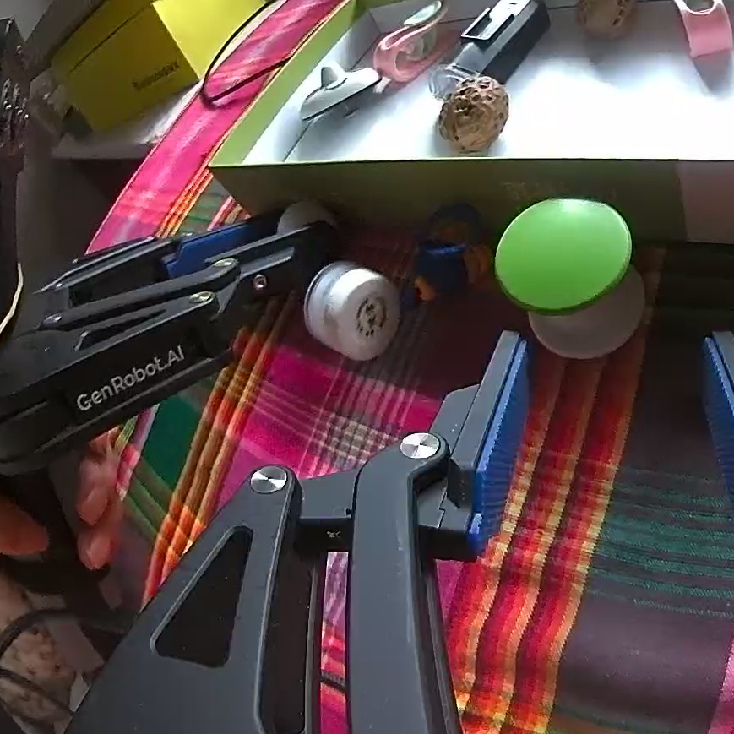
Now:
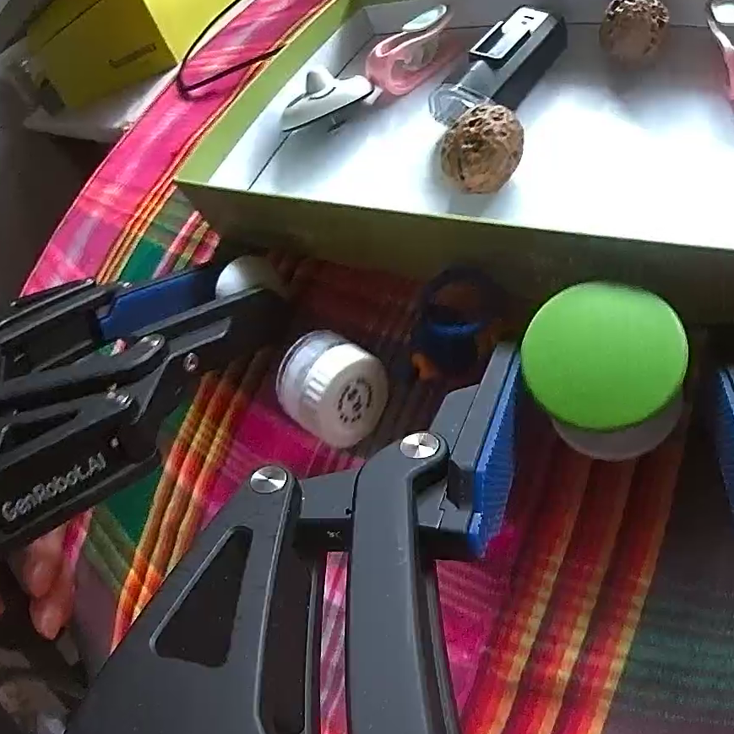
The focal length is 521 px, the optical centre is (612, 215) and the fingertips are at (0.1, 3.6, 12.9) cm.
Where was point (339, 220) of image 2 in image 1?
[356, 177]
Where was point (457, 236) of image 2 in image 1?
[448, 176]
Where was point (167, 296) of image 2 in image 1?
[228, 240]
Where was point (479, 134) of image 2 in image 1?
[468, 100]
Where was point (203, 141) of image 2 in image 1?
[232, 133]
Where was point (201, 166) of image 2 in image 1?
[234, 152]
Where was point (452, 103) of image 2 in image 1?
[448, 81]
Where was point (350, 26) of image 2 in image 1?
[358, 27]
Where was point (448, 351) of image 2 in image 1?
[443, 272]
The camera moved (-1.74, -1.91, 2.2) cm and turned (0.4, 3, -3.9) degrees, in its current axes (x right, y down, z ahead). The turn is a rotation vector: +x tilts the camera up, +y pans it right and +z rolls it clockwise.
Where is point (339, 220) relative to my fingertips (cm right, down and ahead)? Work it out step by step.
Match in image 1: (356, 177)
Lens distortion: too large to triangulate
Estimated depth ≈ 13.1 cm
Right of the camera ≈ -7.6 cm
Down from the camera ≈ 0.1 cm
From the fingertips = (right, down, depth) − fingertips = (-7.6, 0.1, 13.1) − (0.1, 3.6, 12.9) = (-7.7, -3.5, 0.2) cm
Would the fingertips close on that exact spot? no
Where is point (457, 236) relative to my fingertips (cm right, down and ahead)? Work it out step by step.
Match in image 1: (448, 176)
Lens distortion: small
With the camera's turn undone = (448, 176) rotated by (-0.4, -3, 3.9) degrees = (421, 167)
Parallax in y = 167 − 236 = -69 px
Pixels from centre = 167 − 215 = -48 px
Depth = (focal length × move down − pixels from centre × move ahead) / parallax = (521 × (-1.91) − (-48) × 2.2) / (-69) = (-995.11 − (-105.6)) / (-69) = -889.51 / (-69) = 12.9 cm
Right of the camera ≈ -4.0 cm
Down from the camera ≈ 0.6 cm
From the fingertips = (right, down, depth) − fingertips = (-4.0, 0.6, 12.9) − (0.1, 3.6, 12.9) = (-4.1, -3.0, 0.0) cm
Would the fingertips close on that exact spot? no
